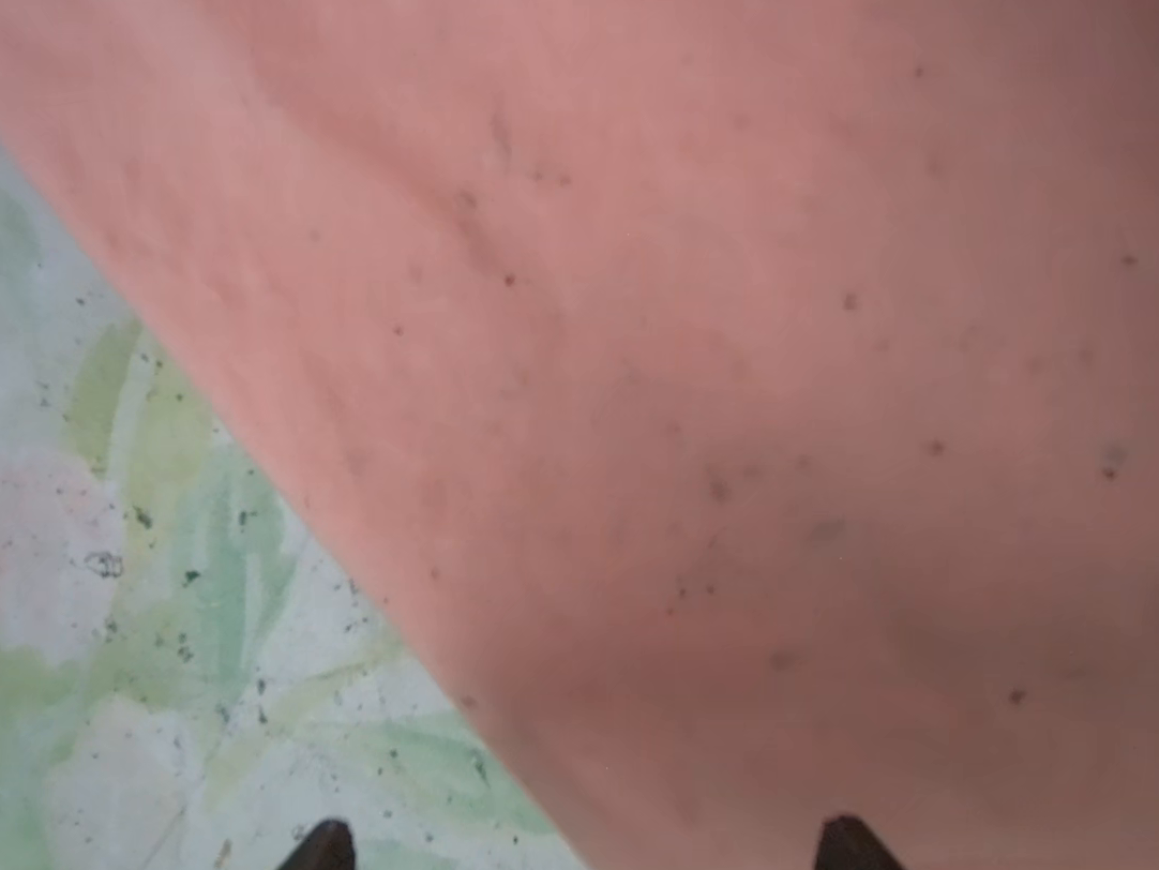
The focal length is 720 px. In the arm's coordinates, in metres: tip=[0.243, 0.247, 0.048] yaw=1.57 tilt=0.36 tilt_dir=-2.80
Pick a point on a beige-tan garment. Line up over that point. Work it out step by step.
Beige-tan garment: pixel (881, 243)
Going straight down, the gripper lands at: (602, 722)
Offset right in the picture: about 0.044 m
Offset up in the picture: about 0.077 m
Picture right, in the arm's axes = (cos(yaw), sin(yaw)) = (cos(1.57), sin(1.57)) = (0.001, 1.000)
Picture up, in the arm's axes = (-sin(yaw), cos(yaw)) = (-1.000, 0.001)
Move = offset right * picture right + offset up * picture up = 0.044 * (0.001, 1.000) + 0.077 * (-1.000, 0.001) = (-0.077, 0.044) m
New position = tip + move = (0.243, 0.247) + (-0.077, 0.044) = (0.166, 0.291) m
Length of the move = sqrt((-0.077)^2 + 0.044^2) = 0.089 m
Already lined up (within 0.02 m)? 0.089 >= 0.02, so no
